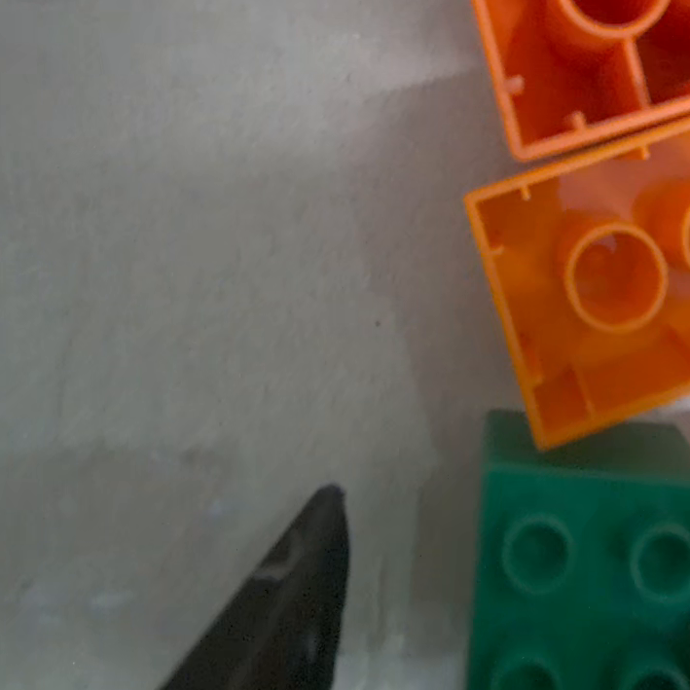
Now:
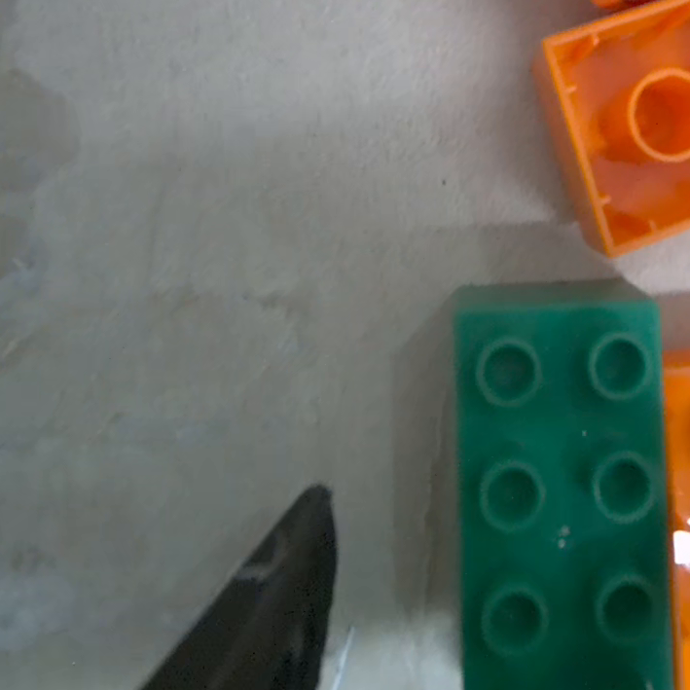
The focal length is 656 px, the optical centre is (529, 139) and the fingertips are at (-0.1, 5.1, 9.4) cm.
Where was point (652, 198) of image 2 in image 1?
[596, 367]
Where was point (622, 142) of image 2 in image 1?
[559, 309]
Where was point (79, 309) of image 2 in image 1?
out of view
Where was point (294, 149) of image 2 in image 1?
[211, 290]
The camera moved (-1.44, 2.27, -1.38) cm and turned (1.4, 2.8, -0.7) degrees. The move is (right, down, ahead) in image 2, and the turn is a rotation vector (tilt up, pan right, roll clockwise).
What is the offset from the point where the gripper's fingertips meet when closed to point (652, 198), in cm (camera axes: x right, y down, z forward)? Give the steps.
Match in image 1: (596, 367)
Lens distortion: small
Corrected for the turn = (596, 367) rotated by (-1.4, -2.8, 0.7) degrees = (561, 385)
Parallax in y = 385 - 198 = 187 px
Pixels from centre = 385 - 139 = 246 px
Depth = (focal length * move down - pixels from centre * move ahead) / parallax = (656 * 2.27 - 246 * (-1.38)) / 187 = (1489.12 - (-339.48)) / 187 = 1828.6 / 187 = 9.8 cm
Right of the camera = (x - centre x) * depth / focal length = (652 - 529) * 9.8 / 656 = 1.8 cm
Down from the camera = (y - centre y) * depth / focal length = (198 - 139) * 9.8 / 656 = 0.9 cm
Offset = (right, down, depth) - fingertips = (1.8, 0.9, 9.8) - (-0.1, 5.1, 9.4) = (1.9, -4.2, 0.4) cm
Would the fingertips close on that exact spot? no
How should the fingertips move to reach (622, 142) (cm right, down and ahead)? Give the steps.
Match in image 1: (559, 309)
Lens distortion: small
Corrected for the turn = (559, 309) rotated by (-1.4, -2.8, 0.7) degrees = (525, 326)
Parallax in y = 326 - 142 = 184 px
Pixels from centre = 326 - 139 = 187 px
Depth = (focal length * move down - pixels from centre * move ahead) / parallax = (656 * 2.27 - 187 * (-1.38)) / 184 = (1489.12 - (-258.06)) / 184 = 1747.18 / 184 = 9.5 cm
Right of the camera = (x - centre x) * depth / focal length = (622 - 529) * 9.5 / 656 = 1.3 cm
Down from the camera = (y - centre y) * depth / focal length = (142 - 139) * 9.5 / 656 = 0.0 cm
Offset = (right, down, depth) - fingertips = (1.3, 0.0, 9.5) - (-0.1, 5.1, 9.4) = (1.4, -5.1, 0.1) cm
Would the fingertips close on that exact spot? no
